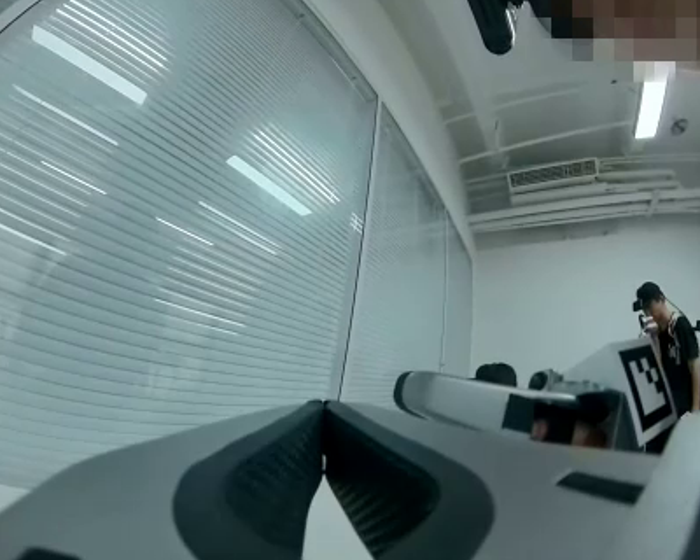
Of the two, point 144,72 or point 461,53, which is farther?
point 461,53

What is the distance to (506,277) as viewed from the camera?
9.030 feet

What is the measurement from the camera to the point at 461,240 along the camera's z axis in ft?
8.181

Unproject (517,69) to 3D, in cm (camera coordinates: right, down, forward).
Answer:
(144.9, -172.2, 167.9)

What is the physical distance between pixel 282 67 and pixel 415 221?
1.030 metres

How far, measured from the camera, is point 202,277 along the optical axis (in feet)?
1.576

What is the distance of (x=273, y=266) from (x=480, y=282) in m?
2.792

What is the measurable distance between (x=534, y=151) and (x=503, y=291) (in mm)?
1552

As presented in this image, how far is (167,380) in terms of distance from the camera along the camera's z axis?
0.407m

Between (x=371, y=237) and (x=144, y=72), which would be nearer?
(x=144, y=72)

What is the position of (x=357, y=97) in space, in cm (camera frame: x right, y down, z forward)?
(5.5, -85.4, 108.6)

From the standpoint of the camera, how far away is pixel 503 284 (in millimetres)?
2746

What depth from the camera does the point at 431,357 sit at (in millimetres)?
1547

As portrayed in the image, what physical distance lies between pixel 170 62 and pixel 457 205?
8.101ft

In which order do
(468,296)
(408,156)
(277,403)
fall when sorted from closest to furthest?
(277,403), (408,156), (468,296)

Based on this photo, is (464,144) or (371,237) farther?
(464,144)

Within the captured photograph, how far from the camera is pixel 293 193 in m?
0.704

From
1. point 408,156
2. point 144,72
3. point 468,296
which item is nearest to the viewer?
point 144,72

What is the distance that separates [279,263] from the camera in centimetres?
65.3

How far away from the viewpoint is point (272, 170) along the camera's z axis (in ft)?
2.111

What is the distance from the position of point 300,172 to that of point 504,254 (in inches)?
113.03

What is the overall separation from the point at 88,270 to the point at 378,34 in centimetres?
191.7

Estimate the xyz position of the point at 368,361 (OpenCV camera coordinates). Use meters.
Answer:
(0.070, 0.298, 0.950)
